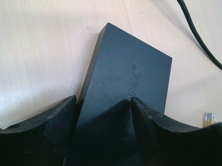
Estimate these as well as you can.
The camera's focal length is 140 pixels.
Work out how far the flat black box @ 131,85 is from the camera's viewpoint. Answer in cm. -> Roughly 15.2 centimeters.
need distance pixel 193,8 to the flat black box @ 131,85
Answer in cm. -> Roughly 23.1 centimeters in a straight line.
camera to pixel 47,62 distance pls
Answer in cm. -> About 14.3 centimeters from the camera.
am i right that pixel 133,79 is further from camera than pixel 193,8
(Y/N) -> N.
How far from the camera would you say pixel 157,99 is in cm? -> It's about 16.5 centimeters away.
